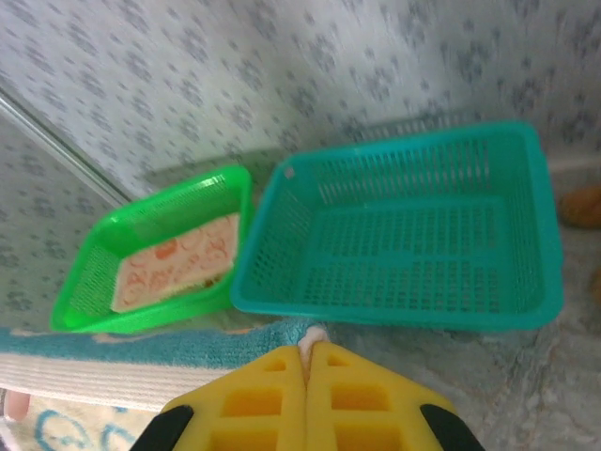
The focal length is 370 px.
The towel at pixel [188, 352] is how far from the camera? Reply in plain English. I'd say 4.9 inches.
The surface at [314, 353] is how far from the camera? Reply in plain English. I'd say 3.4 inches.
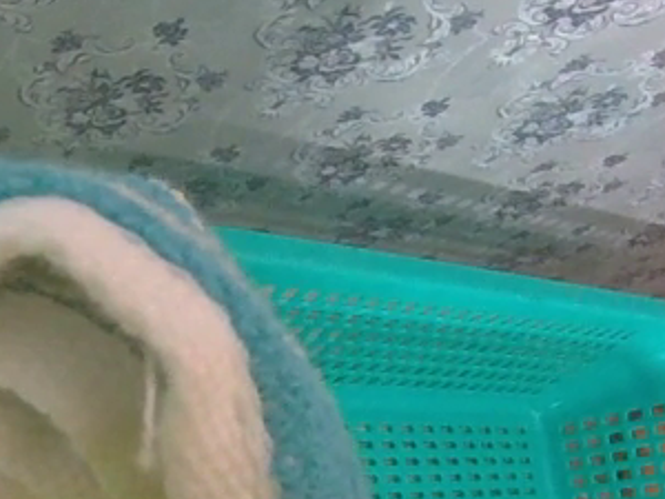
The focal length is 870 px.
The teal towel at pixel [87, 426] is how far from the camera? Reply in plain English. I'd say 2.7 inches.
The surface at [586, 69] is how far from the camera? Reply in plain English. I'd say 13.4 inches.
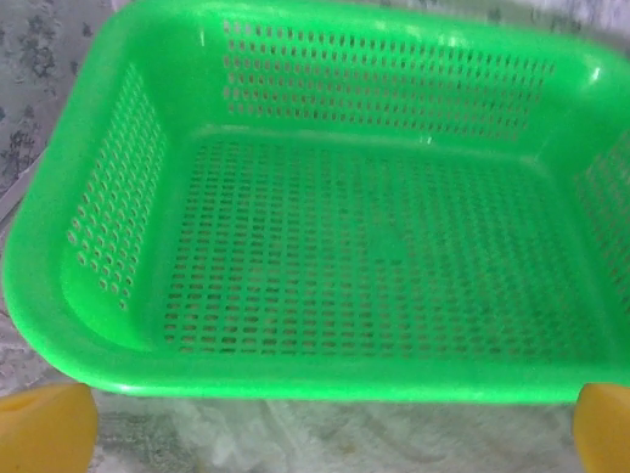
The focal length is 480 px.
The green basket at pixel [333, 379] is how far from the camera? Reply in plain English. I'd say 7.1 inches.
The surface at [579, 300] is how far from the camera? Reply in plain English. I'd say 12.9 inches.
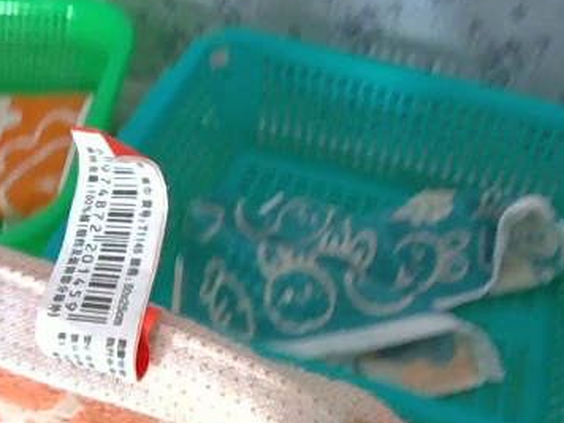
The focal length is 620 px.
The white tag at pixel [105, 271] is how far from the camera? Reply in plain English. I'd say 3.7 inches.
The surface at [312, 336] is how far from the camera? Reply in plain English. I'd say 16.4 inches.
